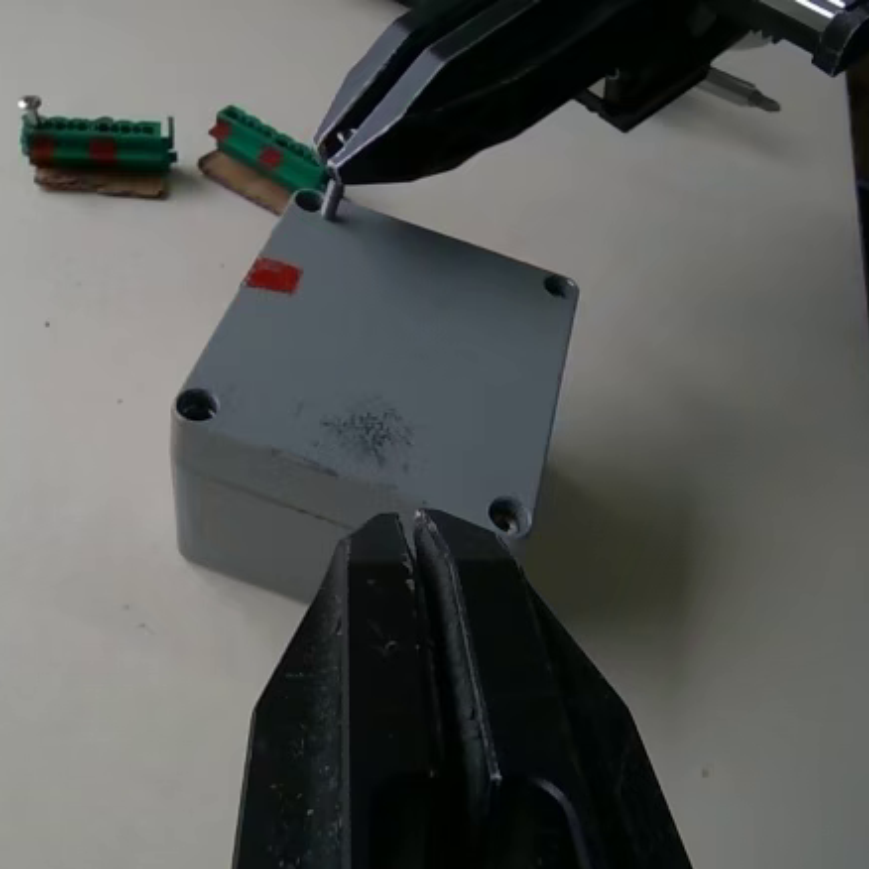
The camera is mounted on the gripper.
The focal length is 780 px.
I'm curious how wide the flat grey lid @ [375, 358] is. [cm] about 7.1 centimetres
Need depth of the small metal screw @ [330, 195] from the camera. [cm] about 18.1 centimetres
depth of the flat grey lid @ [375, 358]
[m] about 0.165 metres
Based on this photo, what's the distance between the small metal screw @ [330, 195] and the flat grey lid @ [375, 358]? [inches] about 1.7 inches
